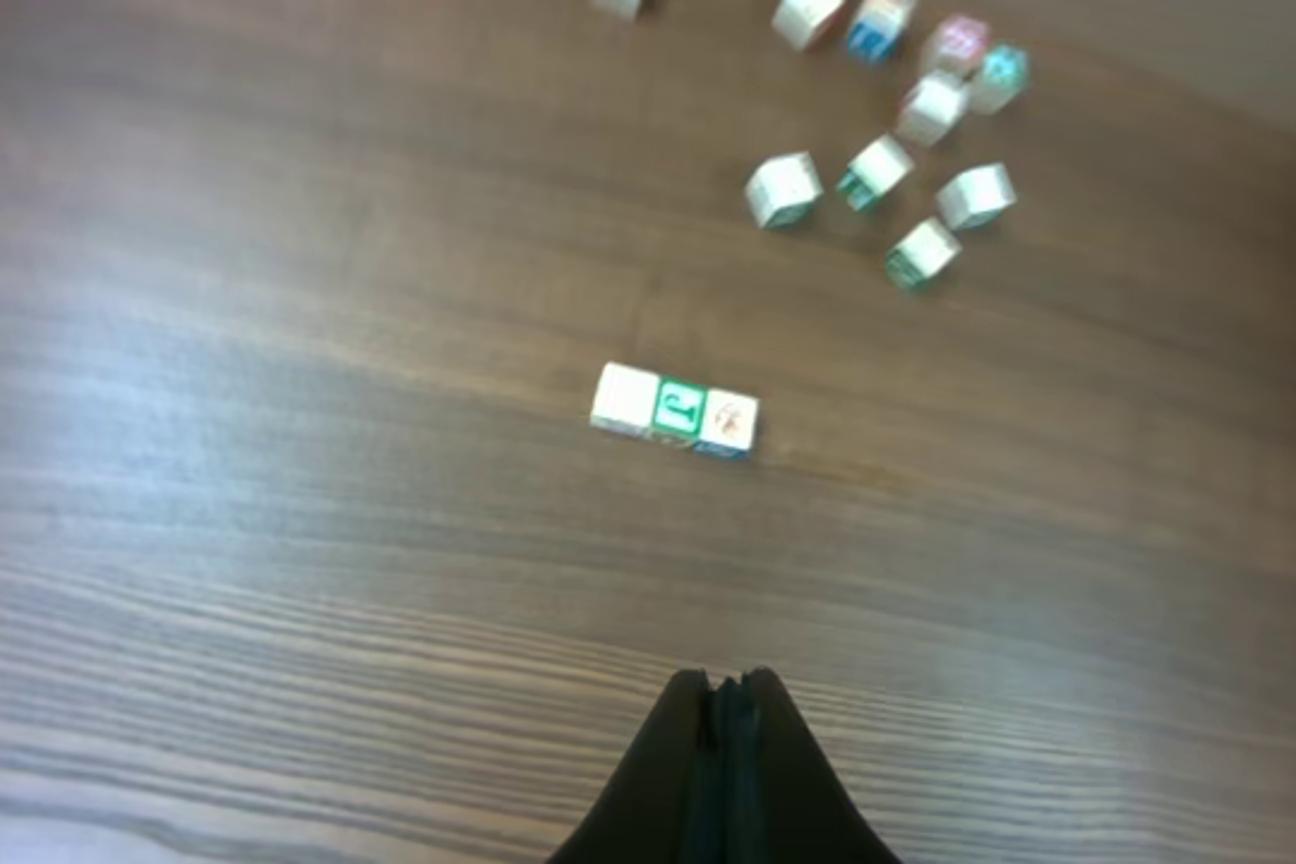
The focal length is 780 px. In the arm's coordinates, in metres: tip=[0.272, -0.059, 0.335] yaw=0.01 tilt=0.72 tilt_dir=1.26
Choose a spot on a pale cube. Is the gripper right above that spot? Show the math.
Pale cube: pixel (783, 188)
Going straight down, the gripper lands at: (555, 631)
Offset right in the image ≈ 0.122 m
Offset up in the image ≈ 0.272 m
Image right, in the arm's axes = (cos(yaw), sin(yaw)) = (cos(0.01), sin(0.01)) = (1.000, 0.010)
Image up, in the arm's axes = (-sin(yaw), cos(yaw)) = (-0.010, 1.000)
Move = offset right × image right + offset up × image up = 0.122 × (1.000, 0.010) + 0.272 × (-0.010, 1.000) = (0.119, 0.273) m
Target = tip + move = (0.272, -0.059) + (0.119, 0.273) = (0.391, 0.214) m
Distance to move = √(0.119² + 0.273²) = 0.298 m
Lined up (within 0.02 m)? 0.298 ≥ 0.02, so no
